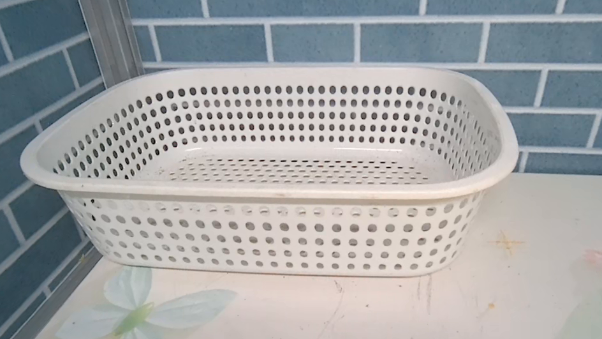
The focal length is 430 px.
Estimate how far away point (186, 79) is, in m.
0.45
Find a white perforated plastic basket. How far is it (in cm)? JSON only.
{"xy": [276, 168], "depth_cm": 44.1}
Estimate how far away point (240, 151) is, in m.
0.47
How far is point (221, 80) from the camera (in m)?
0.45
